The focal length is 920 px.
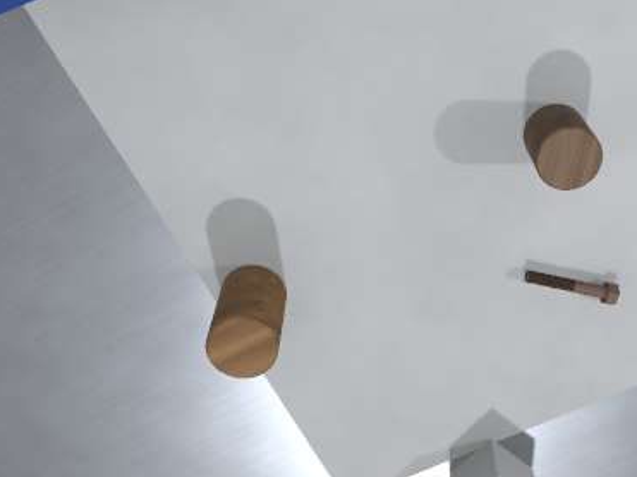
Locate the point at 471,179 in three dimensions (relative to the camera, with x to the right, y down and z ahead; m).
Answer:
(0.066, -0.026, 0.393)

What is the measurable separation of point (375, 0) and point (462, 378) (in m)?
0.184

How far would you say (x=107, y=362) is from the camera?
1.445ft

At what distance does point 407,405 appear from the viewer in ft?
1.458

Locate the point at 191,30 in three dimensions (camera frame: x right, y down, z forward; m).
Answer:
(-0.050, -0.083, 0.371)

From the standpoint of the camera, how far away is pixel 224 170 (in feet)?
1.300

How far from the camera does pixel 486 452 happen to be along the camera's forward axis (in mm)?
446

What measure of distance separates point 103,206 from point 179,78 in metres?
0.068

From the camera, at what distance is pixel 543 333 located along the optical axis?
1.392ft

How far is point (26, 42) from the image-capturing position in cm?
37.7

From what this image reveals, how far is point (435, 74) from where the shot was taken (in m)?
0.374

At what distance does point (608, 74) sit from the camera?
0.370m
